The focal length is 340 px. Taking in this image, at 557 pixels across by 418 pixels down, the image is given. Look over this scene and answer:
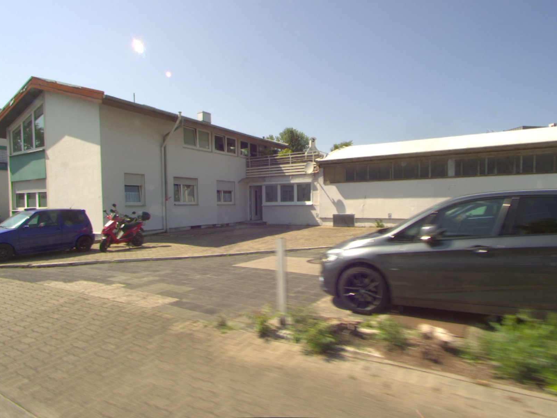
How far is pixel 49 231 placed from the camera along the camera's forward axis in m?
10.1

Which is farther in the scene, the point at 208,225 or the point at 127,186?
the point at 208,225

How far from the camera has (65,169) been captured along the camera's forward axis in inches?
589

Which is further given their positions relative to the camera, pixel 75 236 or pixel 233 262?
pixel 75 236

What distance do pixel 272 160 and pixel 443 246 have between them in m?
17.4

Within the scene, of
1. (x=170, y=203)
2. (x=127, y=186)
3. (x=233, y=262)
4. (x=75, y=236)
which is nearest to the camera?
(x=233, y=262)

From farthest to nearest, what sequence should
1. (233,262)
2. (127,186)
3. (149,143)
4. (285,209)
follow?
(285,209), (127,186), (149,143), (233,262)

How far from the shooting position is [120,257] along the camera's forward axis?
937 centimetres

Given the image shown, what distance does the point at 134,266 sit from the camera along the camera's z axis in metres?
8.11

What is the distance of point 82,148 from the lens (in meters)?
14.2

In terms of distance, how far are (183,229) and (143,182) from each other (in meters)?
3.06

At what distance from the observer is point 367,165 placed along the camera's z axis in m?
18.0

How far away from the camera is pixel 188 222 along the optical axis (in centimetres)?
1756

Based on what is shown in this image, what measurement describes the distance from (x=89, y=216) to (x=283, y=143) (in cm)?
1547

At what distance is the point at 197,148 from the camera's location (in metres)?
18.1

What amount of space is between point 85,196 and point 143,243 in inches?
157

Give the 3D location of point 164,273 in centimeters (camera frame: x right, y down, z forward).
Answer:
(-241, 132, 716)

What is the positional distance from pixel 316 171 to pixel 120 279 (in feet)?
46.5

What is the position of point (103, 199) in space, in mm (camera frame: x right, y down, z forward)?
(-6982, -381, 13597)

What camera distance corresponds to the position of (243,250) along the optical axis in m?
10.6

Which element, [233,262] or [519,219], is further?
[233,262]

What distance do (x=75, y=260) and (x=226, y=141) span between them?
13874mm

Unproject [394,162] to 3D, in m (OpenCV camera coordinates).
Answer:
(5.80, -2.25, 17.25)
